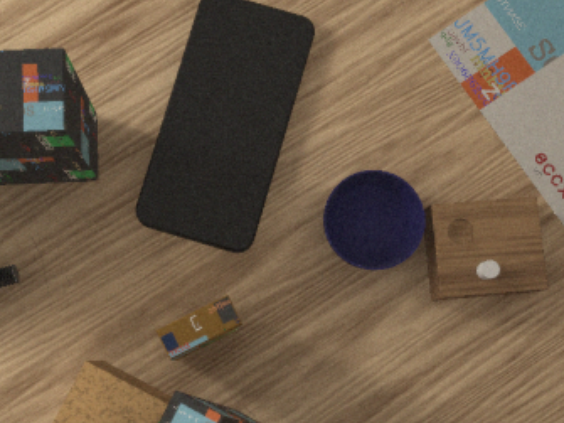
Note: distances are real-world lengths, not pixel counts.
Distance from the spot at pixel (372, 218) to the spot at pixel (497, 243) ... 73 mm
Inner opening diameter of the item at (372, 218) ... 56 mm
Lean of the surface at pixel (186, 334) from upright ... 90 degrees
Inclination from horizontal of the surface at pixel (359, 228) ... 0 degrees
